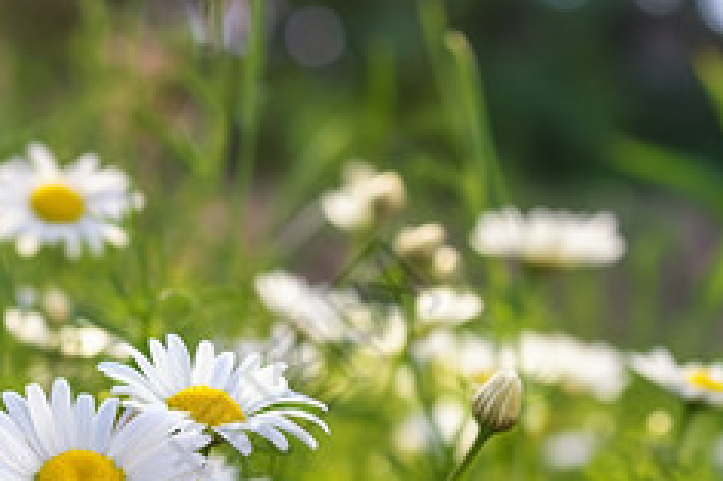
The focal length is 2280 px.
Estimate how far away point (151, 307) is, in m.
0.473
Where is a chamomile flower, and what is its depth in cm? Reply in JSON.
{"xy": [81, 473], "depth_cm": 35.5}
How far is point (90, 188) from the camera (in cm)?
50.9
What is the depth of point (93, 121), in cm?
67.5
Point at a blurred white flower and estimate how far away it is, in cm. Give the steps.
Position in the image: (549, 237)
Edges: (473, 234), (626, 243)
Apparent size = sqrt((626 - 473)^2 + (243 - 234)^2) = 153 px
True size ≈ 4.1 cm
Distance from the camera = focal length * true size / apparent size = 2280 * 4.1 / 153 = 61.1 cm
